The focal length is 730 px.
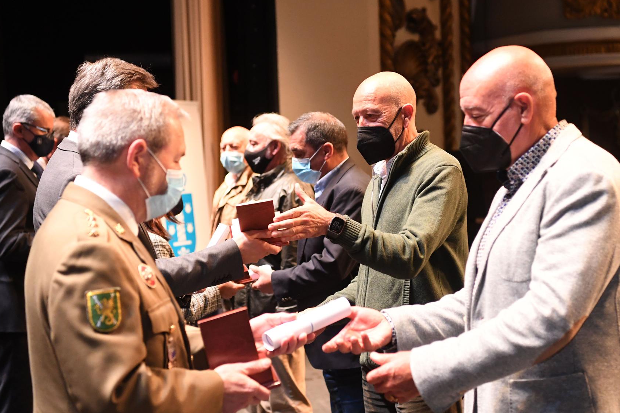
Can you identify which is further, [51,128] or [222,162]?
[222,162]

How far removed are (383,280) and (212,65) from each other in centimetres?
436

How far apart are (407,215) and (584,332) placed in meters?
0.98

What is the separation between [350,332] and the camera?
2014 millimetres

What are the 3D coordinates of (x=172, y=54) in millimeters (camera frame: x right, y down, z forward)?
(-1363, -1509, 7231)

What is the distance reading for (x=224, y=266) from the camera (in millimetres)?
2288

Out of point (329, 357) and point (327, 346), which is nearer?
point (327, 346)

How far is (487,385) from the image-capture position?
168 cm

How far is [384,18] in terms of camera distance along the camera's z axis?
6250 millimetres

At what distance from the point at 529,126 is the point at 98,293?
1.05 metres

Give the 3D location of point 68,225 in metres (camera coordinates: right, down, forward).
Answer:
(-0.47, 0.04, 1.43)

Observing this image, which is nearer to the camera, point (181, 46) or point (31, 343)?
point (31, 343)

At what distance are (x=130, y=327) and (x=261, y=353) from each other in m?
0.48

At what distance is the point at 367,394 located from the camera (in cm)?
256

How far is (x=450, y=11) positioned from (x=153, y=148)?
5603 mm

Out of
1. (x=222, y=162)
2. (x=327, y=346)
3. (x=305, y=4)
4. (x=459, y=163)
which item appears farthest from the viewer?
(x=305, y=4)

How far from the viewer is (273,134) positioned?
4.03 m

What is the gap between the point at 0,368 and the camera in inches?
138

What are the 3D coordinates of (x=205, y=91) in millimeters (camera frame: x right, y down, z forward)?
(-903, -995, 6331)

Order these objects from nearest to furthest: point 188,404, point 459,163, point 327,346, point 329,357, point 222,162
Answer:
point 188,404, point 327,346, point 459,163, point 329,357, point 222,162

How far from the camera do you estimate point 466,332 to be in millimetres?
1595

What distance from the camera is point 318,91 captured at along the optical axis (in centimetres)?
611

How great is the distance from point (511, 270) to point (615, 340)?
0.26 meters
